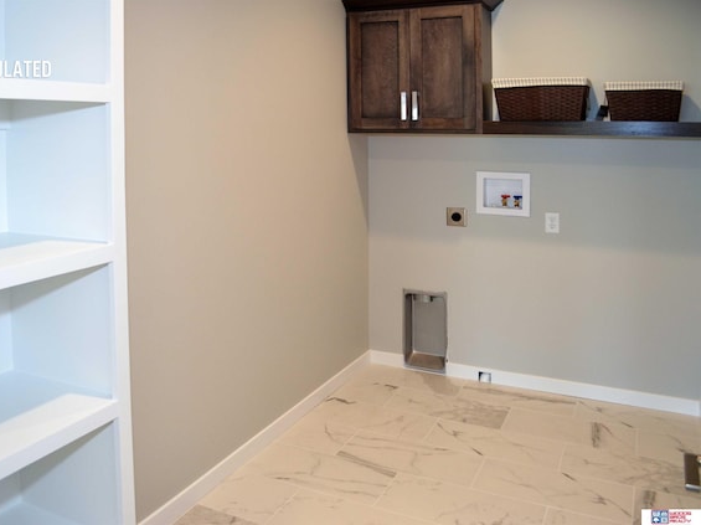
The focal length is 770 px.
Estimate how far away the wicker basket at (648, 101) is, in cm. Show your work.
Edge pixels: (605, 100), (682, 100)
Physical size ≈ 33.4 cm
Size in pixels = 682 - 605 = 77 px
Distance = focal length · physical size / size in pixels = 770 · 33.4 / 77 = 334.0 cm
